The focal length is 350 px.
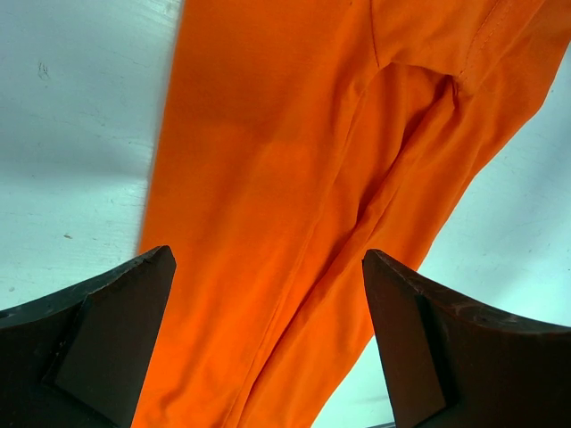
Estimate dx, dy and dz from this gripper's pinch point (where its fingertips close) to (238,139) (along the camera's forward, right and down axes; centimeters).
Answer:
(2.8, -1.5, -5.6)

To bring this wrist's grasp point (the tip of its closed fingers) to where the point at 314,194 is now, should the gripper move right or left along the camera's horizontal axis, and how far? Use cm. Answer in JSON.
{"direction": "right", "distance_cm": 2.7}

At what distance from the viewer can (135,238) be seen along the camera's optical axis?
19.5 centimetres

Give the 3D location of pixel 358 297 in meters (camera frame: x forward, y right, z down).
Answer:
(0.290, 0.066, 0.066)

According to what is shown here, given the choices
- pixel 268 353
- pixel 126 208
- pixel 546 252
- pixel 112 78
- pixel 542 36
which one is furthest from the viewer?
pixel 546 252

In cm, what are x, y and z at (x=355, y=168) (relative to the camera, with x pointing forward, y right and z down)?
(21.9, 4.8, -3.0)

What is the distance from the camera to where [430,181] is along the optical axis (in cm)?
24.7

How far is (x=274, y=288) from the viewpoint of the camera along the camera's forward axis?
24.9 cm

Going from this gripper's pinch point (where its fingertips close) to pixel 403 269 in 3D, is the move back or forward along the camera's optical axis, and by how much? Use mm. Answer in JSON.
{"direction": "back", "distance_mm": 34}

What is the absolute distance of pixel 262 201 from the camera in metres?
0.208

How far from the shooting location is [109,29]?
0.139 metres

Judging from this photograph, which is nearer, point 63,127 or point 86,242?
point 63,127

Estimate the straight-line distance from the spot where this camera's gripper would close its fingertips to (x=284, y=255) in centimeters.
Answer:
8.8

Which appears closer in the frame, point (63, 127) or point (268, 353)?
point (63, 127)

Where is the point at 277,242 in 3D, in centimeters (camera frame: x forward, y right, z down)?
(22.9, -0.1, 1.7)

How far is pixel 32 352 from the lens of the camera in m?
0.068

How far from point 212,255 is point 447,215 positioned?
0.600 ft

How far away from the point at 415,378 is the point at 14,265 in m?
0.192

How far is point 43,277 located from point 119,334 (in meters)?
0.115

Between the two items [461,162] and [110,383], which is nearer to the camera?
[110,383]

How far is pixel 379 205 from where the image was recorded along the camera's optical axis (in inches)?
9.26

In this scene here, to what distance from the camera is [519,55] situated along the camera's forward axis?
21.2cm

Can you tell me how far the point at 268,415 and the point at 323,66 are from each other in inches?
12.82

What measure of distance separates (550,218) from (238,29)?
0.377 meters

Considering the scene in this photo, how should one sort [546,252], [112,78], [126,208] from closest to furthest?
[112,78]
[126,208]
[546,252]

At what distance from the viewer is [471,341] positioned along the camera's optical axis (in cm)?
6.6

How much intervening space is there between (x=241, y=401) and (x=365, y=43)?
29.0cm
